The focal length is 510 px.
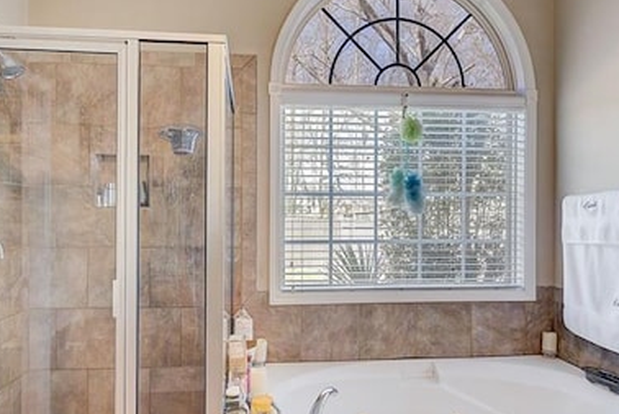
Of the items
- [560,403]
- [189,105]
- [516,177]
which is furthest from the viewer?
[516,177]

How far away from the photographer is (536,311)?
276cm

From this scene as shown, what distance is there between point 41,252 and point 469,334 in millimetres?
2099

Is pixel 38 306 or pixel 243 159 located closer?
pixel 38 306

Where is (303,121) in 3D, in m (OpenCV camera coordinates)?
(-0.03, -0.44, 2.64)

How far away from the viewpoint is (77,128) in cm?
191

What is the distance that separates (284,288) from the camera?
102 inches

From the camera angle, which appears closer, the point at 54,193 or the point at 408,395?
the point at 54,193

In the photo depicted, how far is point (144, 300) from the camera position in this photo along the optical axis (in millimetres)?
1747

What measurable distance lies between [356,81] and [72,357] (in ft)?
6.19

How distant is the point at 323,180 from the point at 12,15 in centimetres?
167

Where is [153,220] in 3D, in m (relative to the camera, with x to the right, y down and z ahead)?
(-0.55, 0.05, 1.78)

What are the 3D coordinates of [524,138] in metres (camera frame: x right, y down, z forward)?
(1.15, -0.37, 2.78)

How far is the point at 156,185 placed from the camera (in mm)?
1778

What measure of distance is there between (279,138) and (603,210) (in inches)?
58.9

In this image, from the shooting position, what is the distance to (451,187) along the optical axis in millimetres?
2745

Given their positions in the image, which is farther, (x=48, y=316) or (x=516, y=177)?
(x=516, y=177)

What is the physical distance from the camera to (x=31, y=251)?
6.67 ft

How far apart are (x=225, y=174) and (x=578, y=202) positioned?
5.42ft

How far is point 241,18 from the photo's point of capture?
2588 millimetres

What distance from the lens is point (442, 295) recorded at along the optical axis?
8.82 feet

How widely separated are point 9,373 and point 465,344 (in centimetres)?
216

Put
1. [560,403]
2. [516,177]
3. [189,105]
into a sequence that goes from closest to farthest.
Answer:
1. [189,105]
2. [560,403]
3. [516,177]
